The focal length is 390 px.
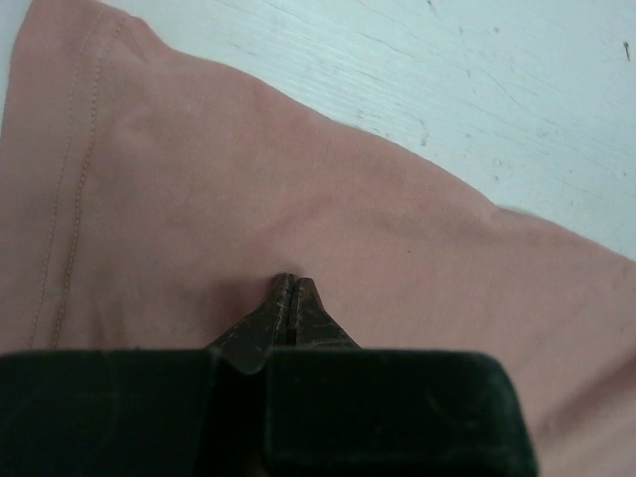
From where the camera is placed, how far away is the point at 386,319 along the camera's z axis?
0.168 meters

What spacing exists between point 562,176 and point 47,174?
22.5 centimetres

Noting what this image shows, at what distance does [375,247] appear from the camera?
0.164 metres

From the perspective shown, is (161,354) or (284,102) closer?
(161,354)

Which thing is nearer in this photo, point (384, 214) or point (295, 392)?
point (295, 392)

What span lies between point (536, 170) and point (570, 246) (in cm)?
4.6

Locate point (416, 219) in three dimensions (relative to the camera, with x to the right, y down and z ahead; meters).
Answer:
(0.046, -0.010, 0.167)

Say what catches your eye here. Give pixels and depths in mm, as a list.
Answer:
- cloth (297,199): 150 mm

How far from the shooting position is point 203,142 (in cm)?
13.5

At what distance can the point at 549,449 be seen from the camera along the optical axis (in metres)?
0.203

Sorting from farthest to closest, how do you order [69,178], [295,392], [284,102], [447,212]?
[447,212] > [284,102] > [69,178] > [295,392]

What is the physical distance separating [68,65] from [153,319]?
86 mm

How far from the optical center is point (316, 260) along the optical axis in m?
0.155

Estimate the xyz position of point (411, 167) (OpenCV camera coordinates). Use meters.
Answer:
(0.043, -0.032, 0.165)

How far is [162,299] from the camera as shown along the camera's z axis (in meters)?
0.133

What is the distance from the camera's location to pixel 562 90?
0.638 feet

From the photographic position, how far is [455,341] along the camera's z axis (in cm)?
18.1

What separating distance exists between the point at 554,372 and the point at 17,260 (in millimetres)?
242
